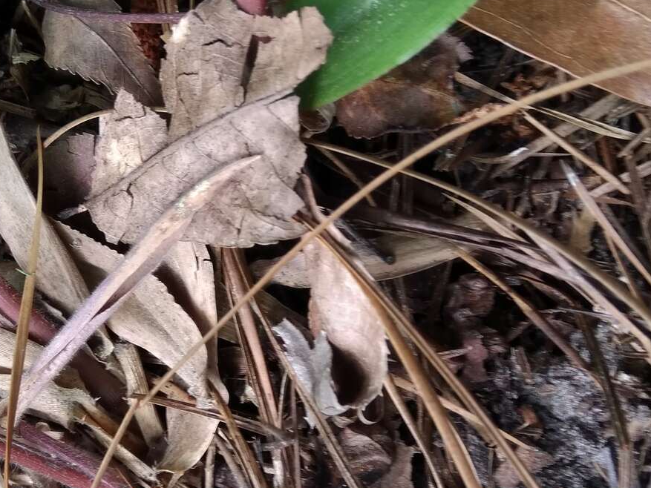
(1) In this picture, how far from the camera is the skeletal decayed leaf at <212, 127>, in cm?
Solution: 16.0
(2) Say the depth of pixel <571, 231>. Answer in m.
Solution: 0.174
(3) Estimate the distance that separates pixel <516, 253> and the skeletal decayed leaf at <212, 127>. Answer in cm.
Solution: 5.4
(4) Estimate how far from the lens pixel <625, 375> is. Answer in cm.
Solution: 17.5
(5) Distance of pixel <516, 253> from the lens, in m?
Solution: 0.172
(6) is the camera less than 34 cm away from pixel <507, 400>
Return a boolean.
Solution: True
